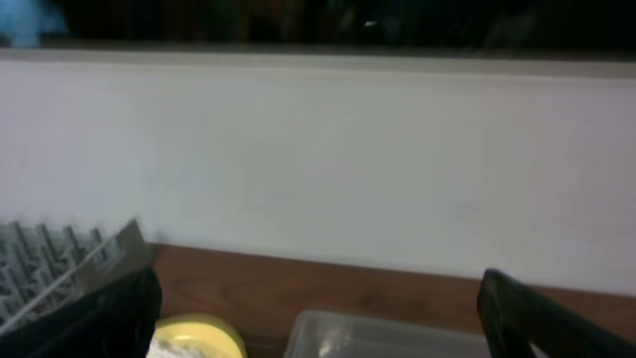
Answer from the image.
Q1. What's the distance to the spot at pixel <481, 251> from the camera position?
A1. roughly 566 mm

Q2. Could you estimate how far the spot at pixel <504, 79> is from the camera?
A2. roughly 455 mm

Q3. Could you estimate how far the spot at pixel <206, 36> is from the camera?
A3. roughly 539 mm

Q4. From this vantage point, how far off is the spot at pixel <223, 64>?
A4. roughly 509 mm

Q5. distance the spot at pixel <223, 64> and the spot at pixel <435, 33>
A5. roughly 331 mm

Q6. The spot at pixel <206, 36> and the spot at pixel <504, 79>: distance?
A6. roughly 470 mm

